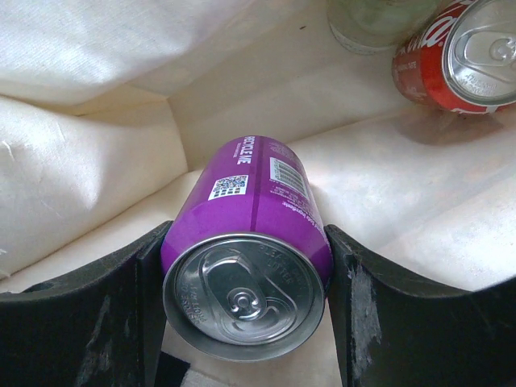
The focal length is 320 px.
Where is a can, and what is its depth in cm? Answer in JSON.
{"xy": [247, 262], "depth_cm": 10.1}
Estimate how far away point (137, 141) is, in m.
0.241
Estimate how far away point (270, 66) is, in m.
0.284
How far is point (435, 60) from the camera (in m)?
0.166
